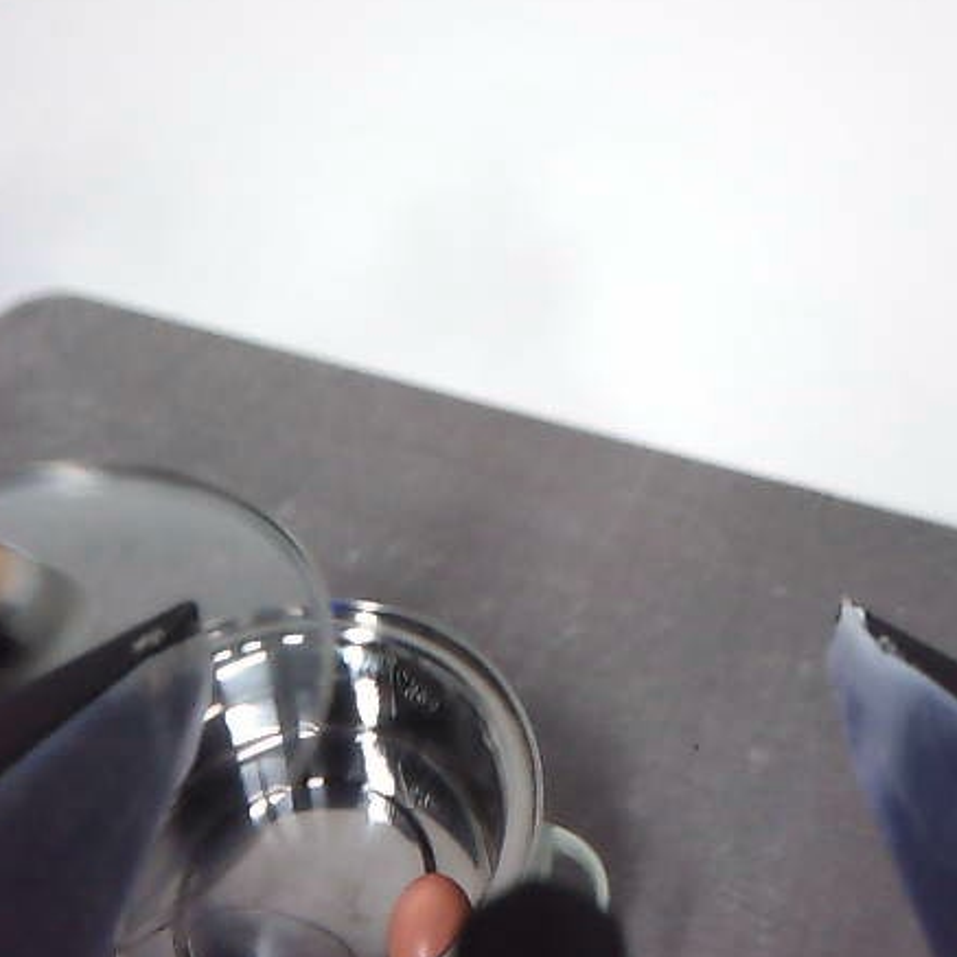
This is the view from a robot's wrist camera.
**Give the horizontal offset in the image from the fingertips to the brown egg near (430, 912).**
0.043 m left, approximately.

**how far in front of the tool tip is the brown egg near (430, 912), along the approach**
Around 0.236 m to go.

**Need the vertical delta between the gripper's pointing axis and the brown egg near (430, 912) in end-effector coordinates.**
It's 0.303 m down.

